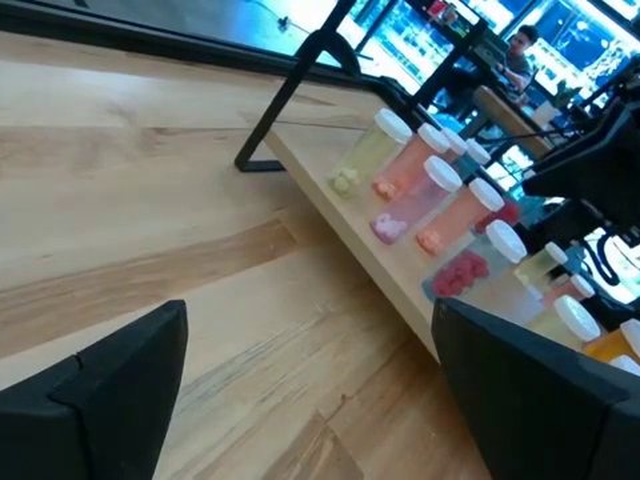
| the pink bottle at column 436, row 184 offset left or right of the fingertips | 93 millimeters to the right. |
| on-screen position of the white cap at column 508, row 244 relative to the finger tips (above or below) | Above. |
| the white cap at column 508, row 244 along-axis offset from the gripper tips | 138 millimeters. |
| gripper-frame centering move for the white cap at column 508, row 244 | 127 millimeters to the right / 30 millimeters down. |
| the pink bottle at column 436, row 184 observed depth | 269 millimeters. |
